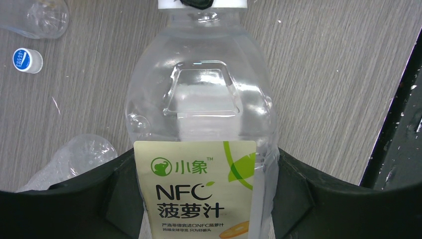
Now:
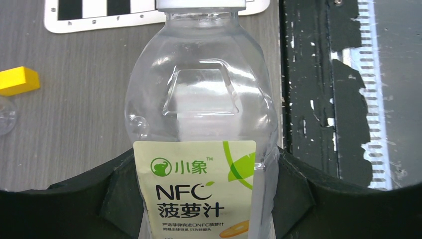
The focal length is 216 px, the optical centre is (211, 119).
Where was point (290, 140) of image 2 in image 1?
[392, 134]
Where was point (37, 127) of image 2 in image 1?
[88, 38]
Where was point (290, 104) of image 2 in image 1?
[412, 88]
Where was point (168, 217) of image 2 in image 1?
moved
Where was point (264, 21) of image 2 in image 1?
out of view
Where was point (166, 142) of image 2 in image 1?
moved
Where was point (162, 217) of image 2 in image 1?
moved
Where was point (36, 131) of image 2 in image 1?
[86, 43]
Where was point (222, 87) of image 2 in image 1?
moved
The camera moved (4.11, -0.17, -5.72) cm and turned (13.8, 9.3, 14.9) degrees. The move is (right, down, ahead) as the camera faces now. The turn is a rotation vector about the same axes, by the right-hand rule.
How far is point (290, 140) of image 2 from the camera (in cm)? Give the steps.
Match in image 1: (392, 134)
Lens distortion: small
Corrected for the turn = (392, 134) rotated by (-13.8, -9.3, -14.9) degrees = (346, 143)
Shift in x = 346 - 290 = 56 px
Pixels from centre = 346 - 211 = 135 px
Depth = (focal length * move right - pixels from centre * move ahead) / shift = (216 * 4.11 - 135 * (-5.72)) / 56 = (887.76 - (-772.2)) / 56 = 1659.96 / 56 = 29.6 cm
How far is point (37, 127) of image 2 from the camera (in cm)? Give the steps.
Match in image 1: (88, 38)
Lens distortion: small
Corrected for the turn = (88, 38) rotated by (-13.8, -9.3, -14.9) degrees = (32, 128)
Shift in x = 32 - 37 = -5 px, too small to triangulate
Depth ≈ 30.3 cm
